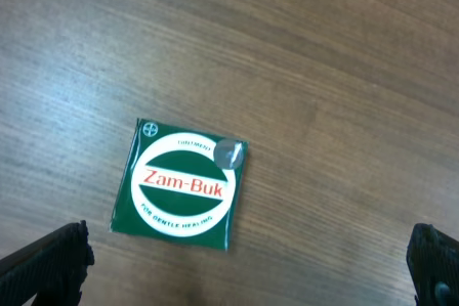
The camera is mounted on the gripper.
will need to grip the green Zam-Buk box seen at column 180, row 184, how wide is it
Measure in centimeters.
Just about 6.3 cm.
